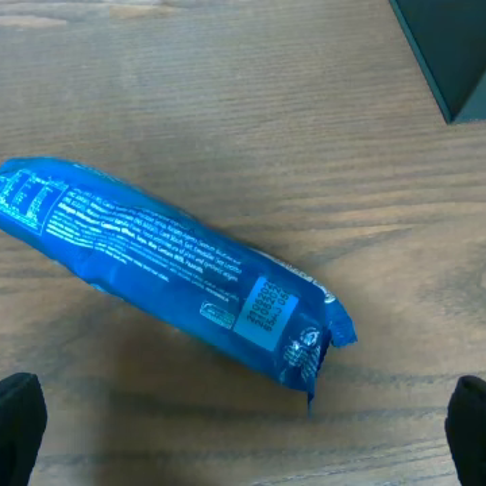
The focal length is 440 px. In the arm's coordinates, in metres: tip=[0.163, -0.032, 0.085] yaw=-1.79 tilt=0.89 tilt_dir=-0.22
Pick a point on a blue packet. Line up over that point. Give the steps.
Blue packet: pixel (128, 243)
Where the gripper would land: (238, 423)
Offset right in the picture ≈ -0.044 m
Offset up in the picture ≈ 0.065 m
Picture right, in the arm's axes = (cos(yaw), sin(yaw)) = (cos(-1.79), sin(-1.79)) = (-0.217, -0.976)
Picture up, in the arm's axes = (-sin(yaw), cos(yaw)) = (0.976, -0.217)
Move = offset right × picture right + offset up × picture up = -0.044 × (-0.217, -0.976) + 0.065 × (0.976, -0.217) = (0.073, 0.029) m
Target = tip + move = (0.163, -0.032) + (0.073, 0.029) = (0.236, -0.003) m
Length of the move = √(0.073² + 0.029²) = 0.079 m
Lined up to begin with (within 0.02 m)? 0.079 ≥ 0.02, so no
